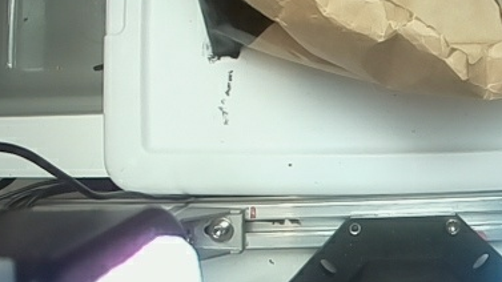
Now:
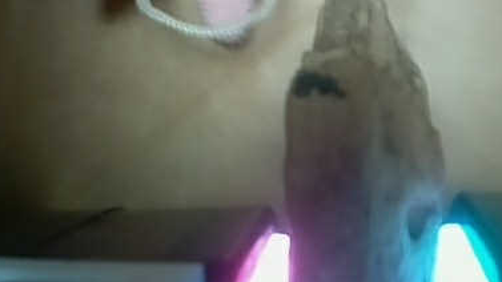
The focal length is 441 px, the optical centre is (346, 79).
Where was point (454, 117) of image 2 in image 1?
out of view
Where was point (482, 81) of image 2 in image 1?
out of view
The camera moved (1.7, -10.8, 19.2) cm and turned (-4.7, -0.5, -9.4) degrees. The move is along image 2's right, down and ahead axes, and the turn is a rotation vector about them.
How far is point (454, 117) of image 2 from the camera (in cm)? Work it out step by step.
In image 1: out of view, so can't triangulate
Depth by eye ≈ 9.8 cm
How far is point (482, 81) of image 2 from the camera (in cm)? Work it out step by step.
In image 1: out of view, so can't triangulate
Depth by eye ≈ 9.8 cm
